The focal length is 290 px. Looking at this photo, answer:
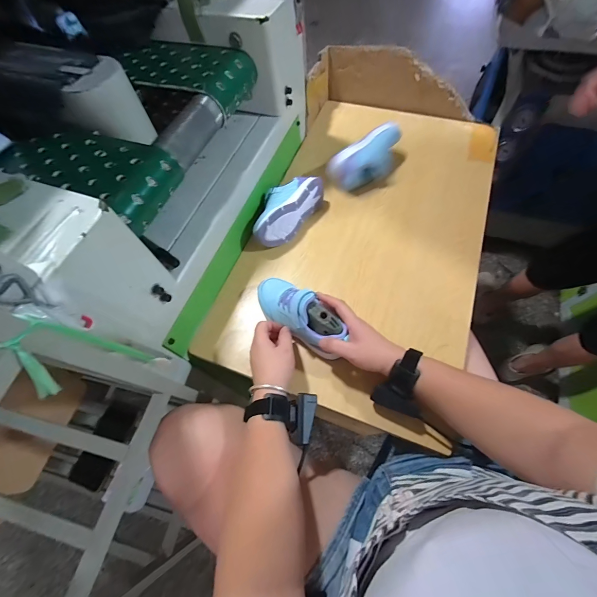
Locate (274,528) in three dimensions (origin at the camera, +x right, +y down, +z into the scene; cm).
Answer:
(-2.7, 24.9, 31.5)

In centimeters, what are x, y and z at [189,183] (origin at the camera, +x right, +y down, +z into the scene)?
(-21.0, -22.1, 55.8)

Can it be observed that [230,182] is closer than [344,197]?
Yes

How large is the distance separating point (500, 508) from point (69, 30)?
868 millimetres

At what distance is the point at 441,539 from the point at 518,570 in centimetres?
5.0

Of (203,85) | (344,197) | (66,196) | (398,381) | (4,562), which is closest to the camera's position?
(66,196)

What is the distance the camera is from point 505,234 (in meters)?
1.424

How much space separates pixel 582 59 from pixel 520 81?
15.6 centimetres

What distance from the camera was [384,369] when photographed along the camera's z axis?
435mm

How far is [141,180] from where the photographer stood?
0.402 metres

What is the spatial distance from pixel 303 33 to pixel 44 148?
53.1 centimetres

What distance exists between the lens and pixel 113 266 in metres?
0.341

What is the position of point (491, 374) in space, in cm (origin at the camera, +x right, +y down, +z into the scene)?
(36.5, 14.3, 54.9)

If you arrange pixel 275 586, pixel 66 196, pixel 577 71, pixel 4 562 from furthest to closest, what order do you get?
pixel 4 562
pixel 577 71
pixel 66 196
pixel 275 586

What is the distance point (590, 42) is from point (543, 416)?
84.9 cm

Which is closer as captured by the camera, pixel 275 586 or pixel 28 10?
pixel 275 586

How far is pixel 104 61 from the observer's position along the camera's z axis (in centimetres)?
45.5

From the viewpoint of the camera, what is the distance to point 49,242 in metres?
0.294

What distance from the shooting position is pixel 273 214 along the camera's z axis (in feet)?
1.880

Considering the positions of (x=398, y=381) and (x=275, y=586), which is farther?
(x=398, y=381)

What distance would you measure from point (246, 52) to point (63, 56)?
0.979ft

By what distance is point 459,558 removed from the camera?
0.207 m

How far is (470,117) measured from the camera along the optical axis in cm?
75.8
